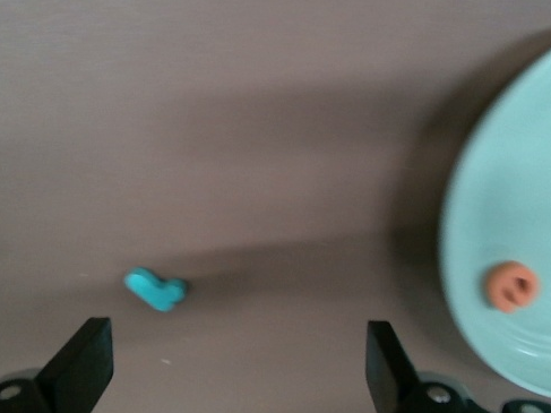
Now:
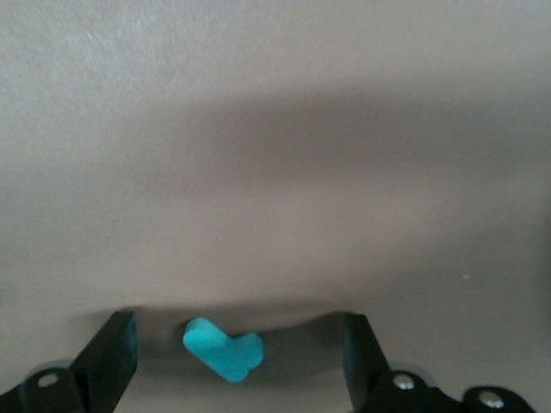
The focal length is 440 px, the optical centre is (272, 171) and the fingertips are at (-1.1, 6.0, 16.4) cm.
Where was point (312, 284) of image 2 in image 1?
[228, 242]
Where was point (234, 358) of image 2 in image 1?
[163, 295]
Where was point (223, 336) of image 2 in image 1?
[156, 281]
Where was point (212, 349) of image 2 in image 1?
[147, 289]
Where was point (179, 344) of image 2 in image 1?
[122, 286]
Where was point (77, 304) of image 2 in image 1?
[56, 256]
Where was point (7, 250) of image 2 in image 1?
[5, 215]
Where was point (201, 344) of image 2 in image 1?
[139, 286]
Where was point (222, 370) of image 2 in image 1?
[153, 302]
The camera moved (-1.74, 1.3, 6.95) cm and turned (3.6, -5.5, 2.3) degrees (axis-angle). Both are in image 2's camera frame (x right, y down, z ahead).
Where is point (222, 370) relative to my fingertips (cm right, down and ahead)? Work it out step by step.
Match in image 1: (153, 302)
Lens distortion: small
Without the rotation = (153, 302) rotated by (-3.6, 5.5, -2.3) degrees = (201, 334)
Disparity in y = 334 - 370 = -36 px
Pixels from centre = 334 - 171 = 163 px
Depth = (focal length · move down - pixels from centre · move ahead) / disparity = (440 · 1.3 - 163 · 6.95) / (-36) = (572 - 1132.85) / (-36) = -560.85 / (-36) = 15.6 cm
Right of the camera = (x - centre x) · depth / focal length = (222 - 272) · 15.6 / 440 = -1.8 cm
Down from the camera = (y - centre y) · depth / focal length = (370 - 171) · 15.6 / 440 = 7.1 cm
From the fingertips = (right, down, depth) - fingertips = (-1.8, 7.1, 15.6) - (-1.1, 6.0, 16.4) = (-0.7, 1.1, -0.8) cm
Between the fingers? yes
